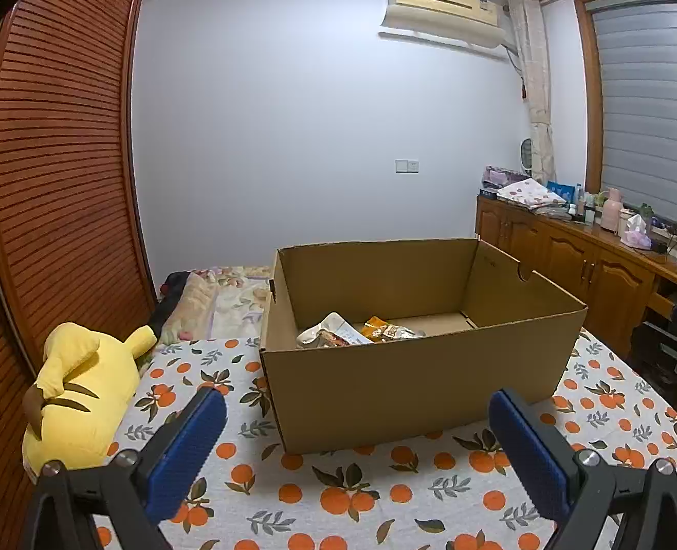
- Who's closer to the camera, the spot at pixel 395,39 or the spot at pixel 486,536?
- the spot at pixel 486,536
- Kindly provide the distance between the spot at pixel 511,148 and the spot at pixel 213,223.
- about 2.32 m
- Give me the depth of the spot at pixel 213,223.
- about 2.05 m
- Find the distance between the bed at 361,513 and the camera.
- about 0.19 m
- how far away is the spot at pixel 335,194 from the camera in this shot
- about 2.11 m
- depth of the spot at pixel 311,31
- about 1.64 m
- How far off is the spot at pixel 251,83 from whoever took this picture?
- about 1.73 m
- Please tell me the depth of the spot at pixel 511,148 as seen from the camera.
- about 2.10 m
